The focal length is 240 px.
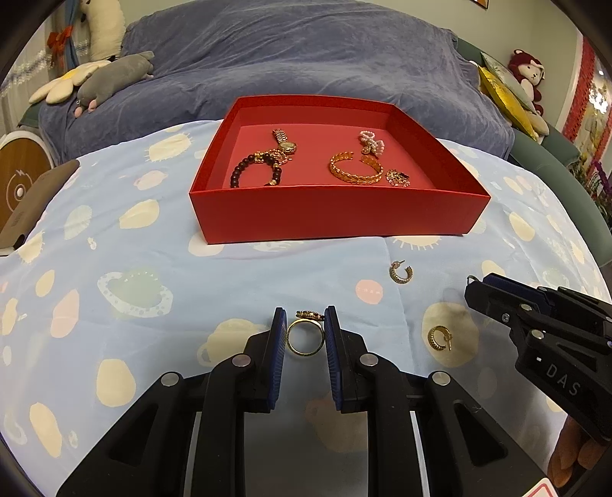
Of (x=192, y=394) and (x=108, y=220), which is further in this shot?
(x=108, y=220)

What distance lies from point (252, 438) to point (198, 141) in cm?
33.2

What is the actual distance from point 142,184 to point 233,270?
0.173m

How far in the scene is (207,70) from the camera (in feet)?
2.329

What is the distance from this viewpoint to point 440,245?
7.45 inches

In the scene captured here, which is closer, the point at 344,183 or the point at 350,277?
the point at 350,277

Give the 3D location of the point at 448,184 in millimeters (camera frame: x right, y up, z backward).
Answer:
(154, 78, -216)

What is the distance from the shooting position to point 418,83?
752 mm

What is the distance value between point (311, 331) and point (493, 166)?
484 millimetres

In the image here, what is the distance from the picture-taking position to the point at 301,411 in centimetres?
10.6

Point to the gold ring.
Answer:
(304, 338)

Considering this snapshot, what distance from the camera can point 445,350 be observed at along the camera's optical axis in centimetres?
13.1

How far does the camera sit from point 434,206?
0.163 metres

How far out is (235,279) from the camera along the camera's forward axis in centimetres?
15.3

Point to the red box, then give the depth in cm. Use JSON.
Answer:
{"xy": [336, 213], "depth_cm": 16.1}

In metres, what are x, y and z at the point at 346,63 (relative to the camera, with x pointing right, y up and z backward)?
(0.175, 0.865, -0.787)

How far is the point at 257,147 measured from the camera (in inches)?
10.51

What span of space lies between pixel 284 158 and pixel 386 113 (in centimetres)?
20.1

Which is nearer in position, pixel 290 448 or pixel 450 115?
pixel 290 448
